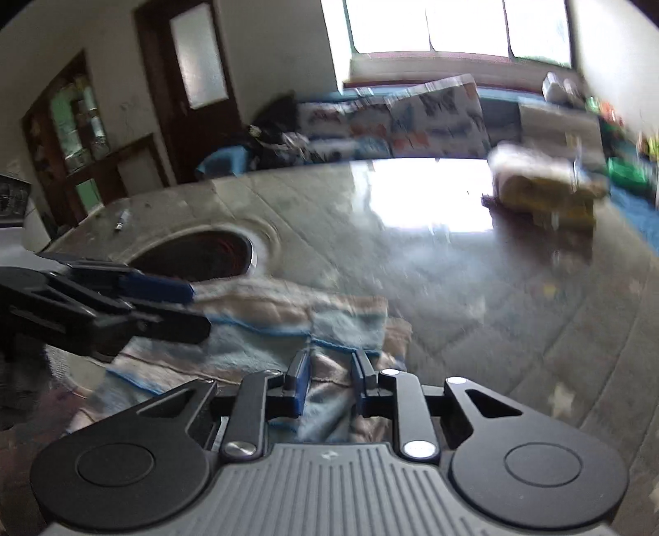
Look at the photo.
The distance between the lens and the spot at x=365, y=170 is 0.489 m.
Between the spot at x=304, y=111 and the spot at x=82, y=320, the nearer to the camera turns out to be the spot at x=82, y=320.
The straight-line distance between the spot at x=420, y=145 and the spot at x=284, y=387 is 1.768 m.
